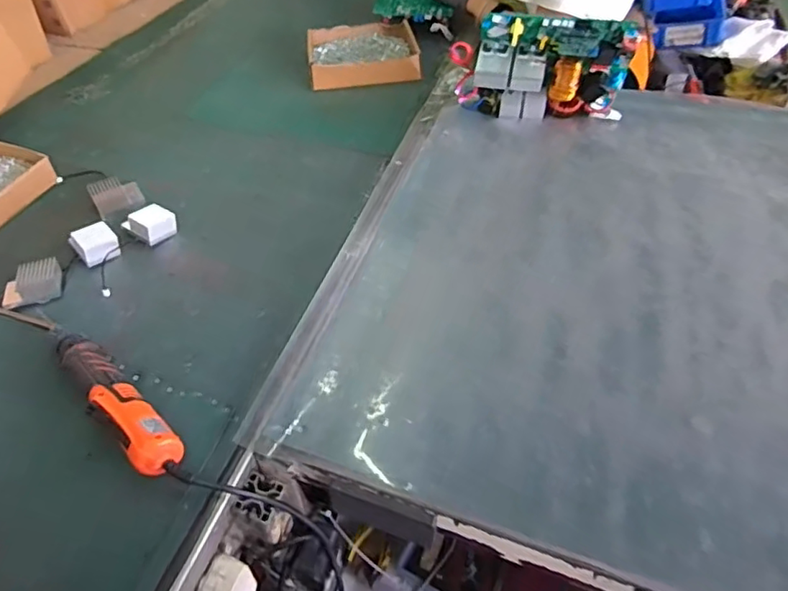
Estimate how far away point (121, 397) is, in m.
0.562
